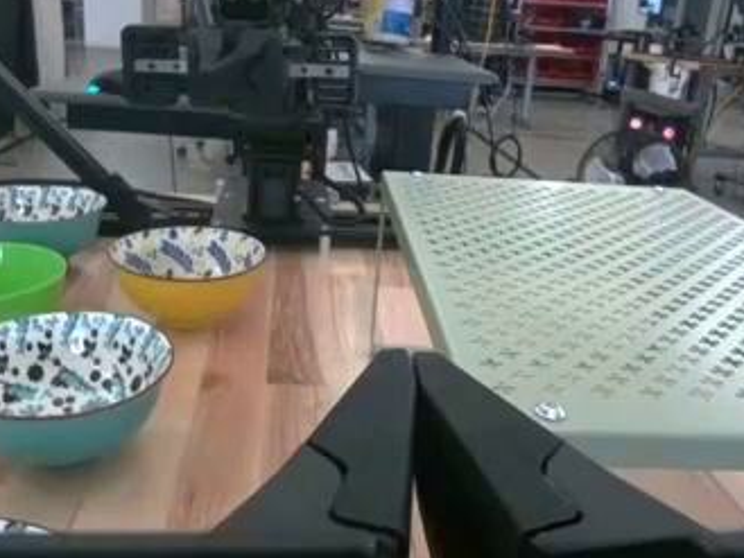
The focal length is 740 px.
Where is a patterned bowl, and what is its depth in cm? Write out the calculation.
Location: (188, 281)
Opposite edges: (120, 282), (253, 273)
Apparent size = √((253 − 120)² + (282 − 273)²) = 133 px
Physical size ≈ 10.1 cm
Distance from the camera = focal length × physical size ÷ apparent size = 740 × 10.1 ÷ 133 = 56.2 cm
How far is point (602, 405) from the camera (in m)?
0.223
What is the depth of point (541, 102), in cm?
427.8
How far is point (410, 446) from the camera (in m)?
0.076
